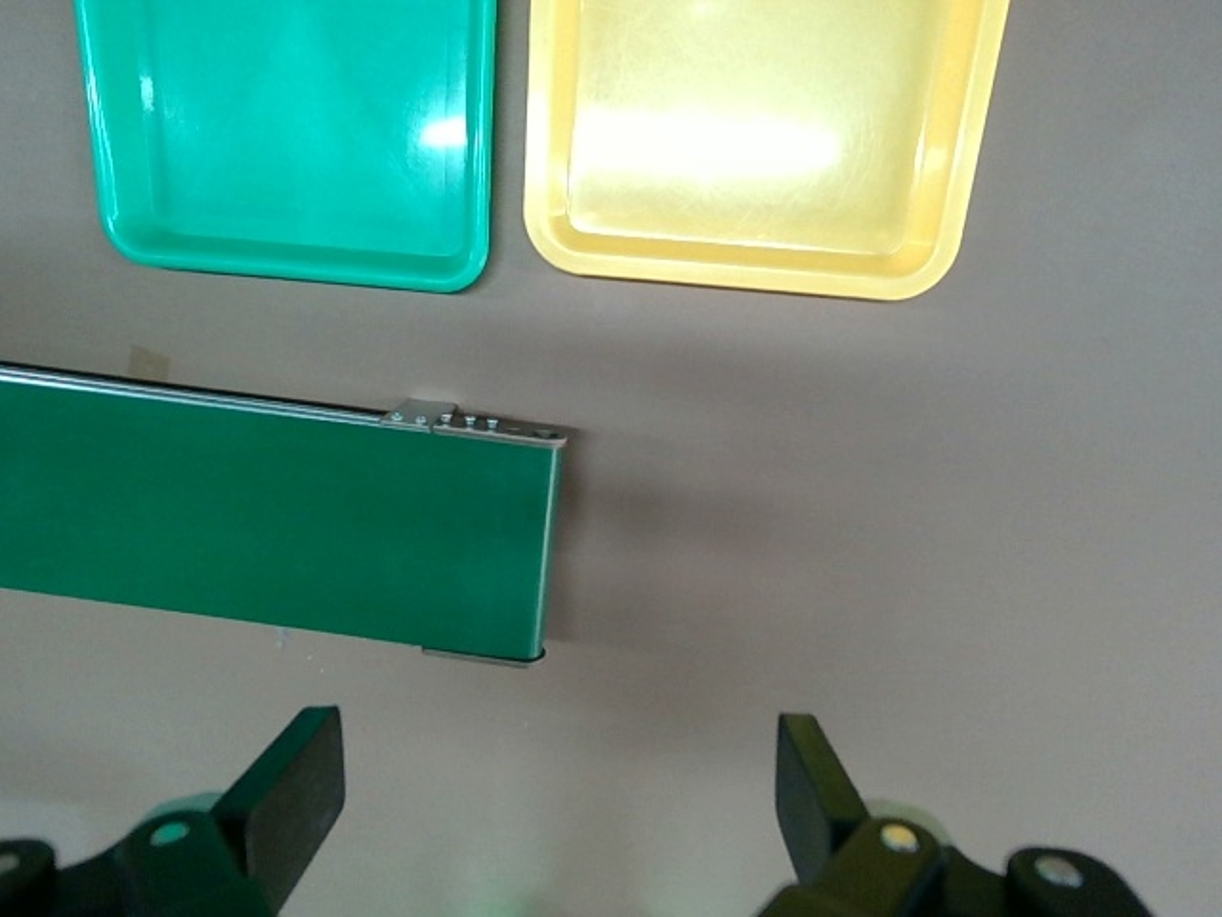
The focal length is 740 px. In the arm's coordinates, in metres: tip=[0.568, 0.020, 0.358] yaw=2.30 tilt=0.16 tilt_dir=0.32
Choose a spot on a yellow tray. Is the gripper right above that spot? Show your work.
Yellow tray: pixel (760, 144)
Spot straight below the gripper: (628, 412)
Offset right in the picture: about 0.082 m
Offset up in the picture: about 0.170 m
Picture right, in the arm's axes = (cos(yaw), sin(yaw)) = (cos(2.30), sin(2.30)) = (-0.666, 0.746)
Picture up, in the arm's axes = (-sin(yaw), cos(yaw)) = (-0.746, -0.666)
Move = offset right * picture right + offset up * picture up = 0.082 * (-0.666, 0.746) + 0.170 * (-0.746, -0.666) = (-0.181, -0.052) m
Goal = tip + move = (0.568, 0.020) + (-0.181, -0.052) = (0.387, -0.032) m
Distance to move = sqrt((-0.181)^2 + (-0.052)^2) = 0.188 m
Lined up (within 0.02 m)? 0.188 >= 0.02, so no
